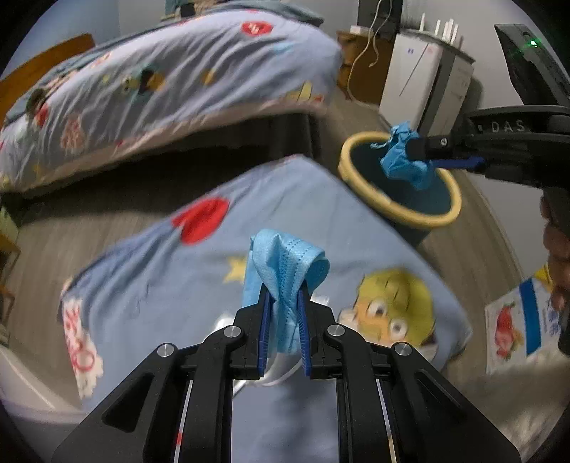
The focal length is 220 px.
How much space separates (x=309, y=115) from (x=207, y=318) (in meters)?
0.530

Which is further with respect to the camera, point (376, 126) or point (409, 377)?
point (376, 126)

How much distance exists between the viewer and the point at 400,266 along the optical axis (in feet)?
0.888

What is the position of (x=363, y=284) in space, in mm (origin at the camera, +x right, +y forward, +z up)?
(98, 259, -62)

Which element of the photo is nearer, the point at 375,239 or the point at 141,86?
the point at 375,239

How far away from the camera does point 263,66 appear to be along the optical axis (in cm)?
34.6

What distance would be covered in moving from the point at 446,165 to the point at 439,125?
0.922 m

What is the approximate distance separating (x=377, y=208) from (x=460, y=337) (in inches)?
9.30

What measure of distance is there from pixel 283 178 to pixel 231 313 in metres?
0.225

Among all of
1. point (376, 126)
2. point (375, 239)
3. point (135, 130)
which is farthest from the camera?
point (376, 126)

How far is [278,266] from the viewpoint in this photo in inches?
4.14

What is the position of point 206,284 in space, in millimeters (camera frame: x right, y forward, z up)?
(-97, 252, -60)

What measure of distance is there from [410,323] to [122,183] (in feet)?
3.201

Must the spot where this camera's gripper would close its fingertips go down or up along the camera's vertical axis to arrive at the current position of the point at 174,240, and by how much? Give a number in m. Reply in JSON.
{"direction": "up", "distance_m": 0.028}

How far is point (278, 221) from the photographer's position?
0.311 m

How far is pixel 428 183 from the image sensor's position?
141 millimetres

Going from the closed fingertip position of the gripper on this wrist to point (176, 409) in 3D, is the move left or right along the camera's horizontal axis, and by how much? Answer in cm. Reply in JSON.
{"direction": "left", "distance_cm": 3.2}

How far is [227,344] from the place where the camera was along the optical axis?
0.207 ft

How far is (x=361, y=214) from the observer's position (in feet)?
1.047

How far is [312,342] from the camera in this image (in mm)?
67

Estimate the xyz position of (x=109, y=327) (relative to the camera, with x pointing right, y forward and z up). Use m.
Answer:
(-0.230, 0.199, -0.120)

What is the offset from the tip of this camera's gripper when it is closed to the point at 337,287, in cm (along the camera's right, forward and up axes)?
(6.4, 12.6, -2.9)

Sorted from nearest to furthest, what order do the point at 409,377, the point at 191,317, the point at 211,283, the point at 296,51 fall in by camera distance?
the point at 409,377 < the point at 191,317 < the point at 211,283 < the point at 296,51

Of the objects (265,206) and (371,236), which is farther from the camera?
(265,206)

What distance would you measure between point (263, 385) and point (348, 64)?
161.7 centimetres

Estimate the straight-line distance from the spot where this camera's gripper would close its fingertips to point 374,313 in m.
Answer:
0.163

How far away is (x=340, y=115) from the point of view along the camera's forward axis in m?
1.055
